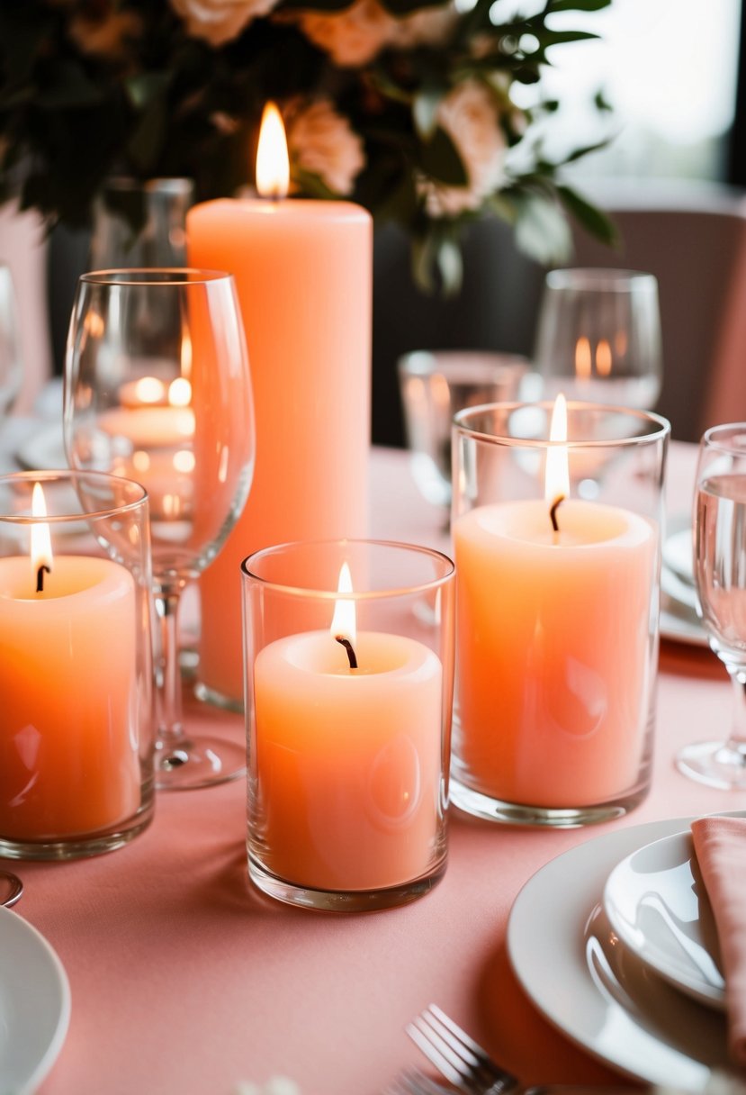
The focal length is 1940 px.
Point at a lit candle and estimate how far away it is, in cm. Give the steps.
Location: (292, 384)
Edge pixels: (239, 699), (274, 116)
Size in pixels = √((274 − 239)² + (699 − 116)²) = 584 px
Real size ≈ 25.2 cm
Distance from the camera = focal length × real size / size in pixels = 1940 × 25.2 / 584 = 83.7 cm
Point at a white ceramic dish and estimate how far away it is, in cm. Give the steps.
Location: (669, 917)
Edge pixels: (638, 849), (714, 1007)
Size in pixels = √((714 − 638)² + (1007 − 849)²) = 175 px
Real size ≈ 5.8 cm
Distance from the camera = focal length × real size / size in pixels = 1940 × 5.8 / 175 = 64.3 cm
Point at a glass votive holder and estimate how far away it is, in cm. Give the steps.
Location: (556, 610)
Edge pixels: (549, 824), (562, 400)
Size in pixels = √((562 − 549)² + (824 − 400)²) = 424 px
Real size ≈ 16.6 cm
Distance from the camera = focal length × real size / size in pixels = 1940 × 16.6 / 424 = 76.0 cm
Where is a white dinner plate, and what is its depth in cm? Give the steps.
Location: (608, 972)
Edge pixels: (544, 866), (685, 1090)
Size in pixels = √((685 − 544)² + (1090 − 866)²) = 265 px
Real size ≈ 8.5 cm
Distance from the camera = focal length × real size / size in pixels = 1940 × 8.5 / 265 = 62.2 cm
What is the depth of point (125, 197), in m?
1.10
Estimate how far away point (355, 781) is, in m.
0.69
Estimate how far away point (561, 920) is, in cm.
66.0
